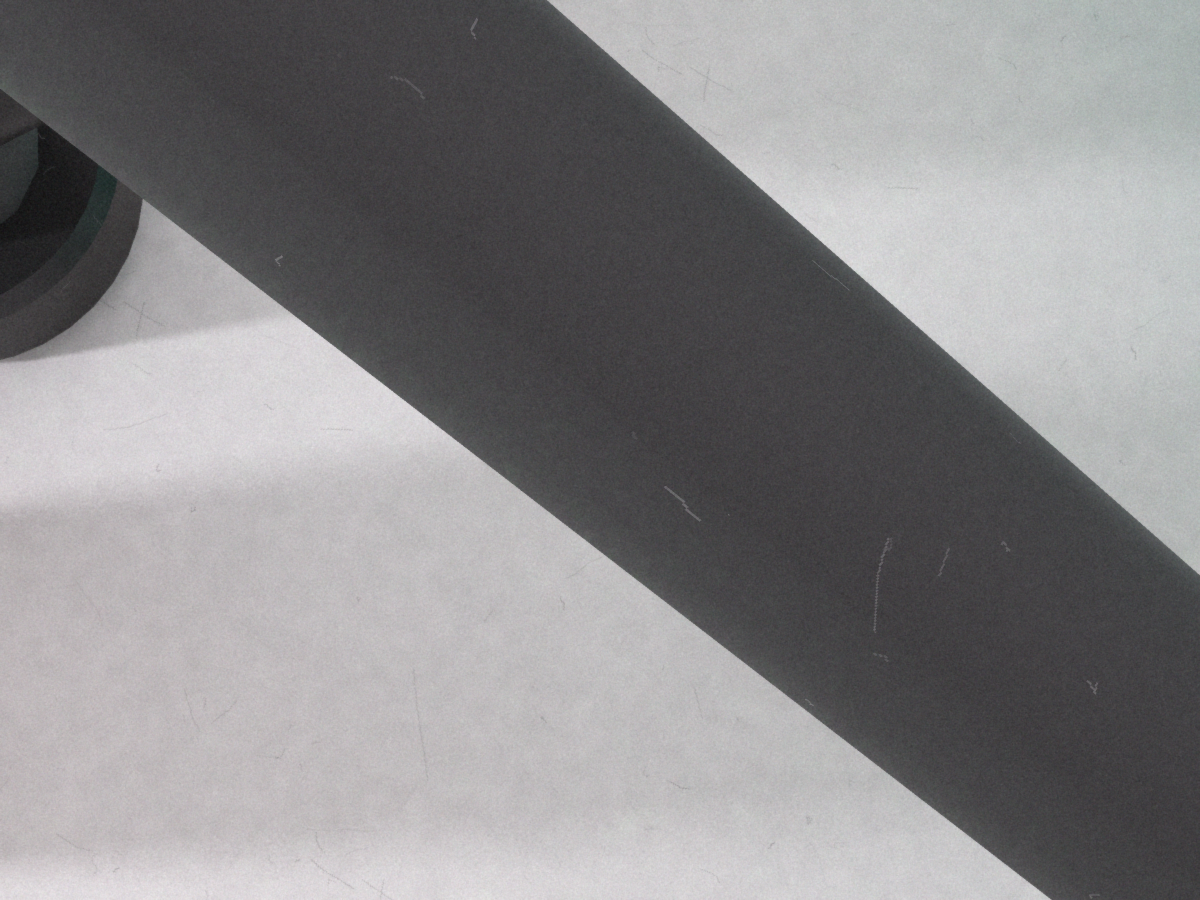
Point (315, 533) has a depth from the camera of 54.2 centimetres.
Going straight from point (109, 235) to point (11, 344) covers 3.6 centimetres.
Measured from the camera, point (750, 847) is 52.5 centimetres away.
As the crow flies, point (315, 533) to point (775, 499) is 27.6 centimetres.
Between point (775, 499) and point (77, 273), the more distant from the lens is point (77, 273).
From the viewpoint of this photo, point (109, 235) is 53.5 centimetres away.
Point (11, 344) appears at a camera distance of 54.0 centimetres.
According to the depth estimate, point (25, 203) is 52.5 centimetres from the camera.
